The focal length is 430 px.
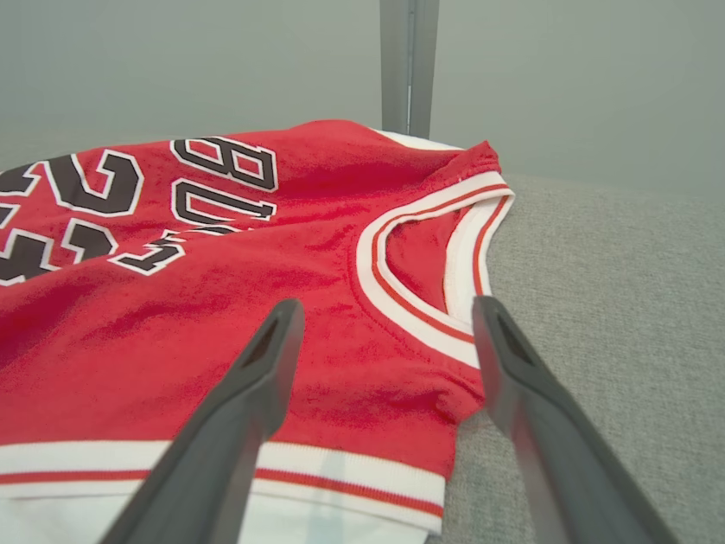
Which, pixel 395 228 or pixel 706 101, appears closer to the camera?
pixel 395 228

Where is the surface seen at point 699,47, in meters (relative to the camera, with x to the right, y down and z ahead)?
(0.363, -0.243, 0.440)

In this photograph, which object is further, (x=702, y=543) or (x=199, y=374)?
(x=199, y=374)

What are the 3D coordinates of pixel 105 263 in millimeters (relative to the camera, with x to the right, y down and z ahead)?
(-118, -4, 196)

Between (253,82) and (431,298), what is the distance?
0.539 metres

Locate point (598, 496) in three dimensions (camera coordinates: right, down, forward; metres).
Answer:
(0.035, 0.033, 0.061)

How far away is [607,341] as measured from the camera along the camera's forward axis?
7.39 inches

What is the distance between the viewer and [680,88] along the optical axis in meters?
0.472

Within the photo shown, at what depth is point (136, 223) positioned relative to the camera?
0.235m

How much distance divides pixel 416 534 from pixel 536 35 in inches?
21.23

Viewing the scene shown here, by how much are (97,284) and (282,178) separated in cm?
11.7

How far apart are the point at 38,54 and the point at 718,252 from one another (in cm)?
93.5

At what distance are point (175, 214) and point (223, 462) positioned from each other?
20.5 centimetres

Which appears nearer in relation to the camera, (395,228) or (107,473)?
(107,473)

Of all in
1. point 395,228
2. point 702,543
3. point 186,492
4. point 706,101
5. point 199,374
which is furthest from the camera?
point 706,101

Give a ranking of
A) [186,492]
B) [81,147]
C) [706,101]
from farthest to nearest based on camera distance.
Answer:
[706,101]
[81,147]
[186,492]

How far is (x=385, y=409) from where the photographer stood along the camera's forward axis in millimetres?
159

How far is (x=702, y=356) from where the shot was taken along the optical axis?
0.181 metres

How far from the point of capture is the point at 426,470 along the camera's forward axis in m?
0.144

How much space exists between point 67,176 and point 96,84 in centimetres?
59.8

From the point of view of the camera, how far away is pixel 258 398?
8.1cm

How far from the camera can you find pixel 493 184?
274 mm

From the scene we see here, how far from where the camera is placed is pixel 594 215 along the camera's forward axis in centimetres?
27.0
